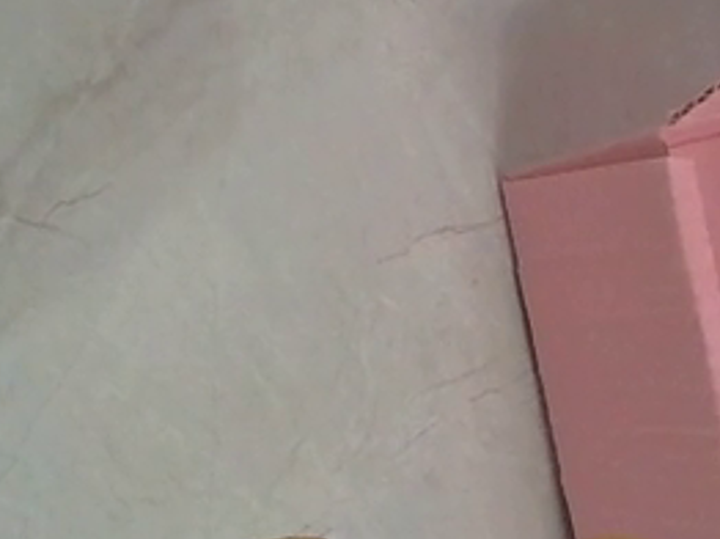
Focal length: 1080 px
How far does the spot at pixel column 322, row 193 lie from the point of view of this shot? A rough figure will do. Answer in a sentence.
In camera coordinates, the spot at pixel column 322, row 193 has a depth of 18 centimeters.
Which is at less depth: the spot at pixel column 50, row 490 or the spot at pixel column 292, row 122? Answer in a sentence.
Between the spot at pixel column 50, row 490 and the spot at pixel column 292, row 122, the lens is nearest to the spot at pixel column 50, row 490.
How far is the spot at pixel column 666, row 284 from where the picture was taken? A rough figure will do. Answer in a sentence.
The camera is separated from the spot at pixel column 666, row 284 by 18 centimeters.
